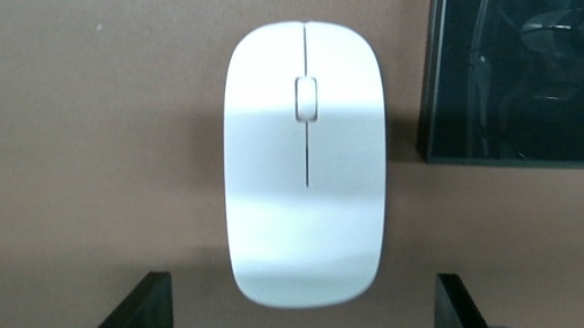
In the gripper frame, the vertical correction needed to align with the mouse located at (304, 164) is 4.6 cm up.
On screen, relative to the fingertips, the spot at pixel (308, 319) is lower.
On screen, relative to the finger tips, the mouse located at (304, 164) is higher.
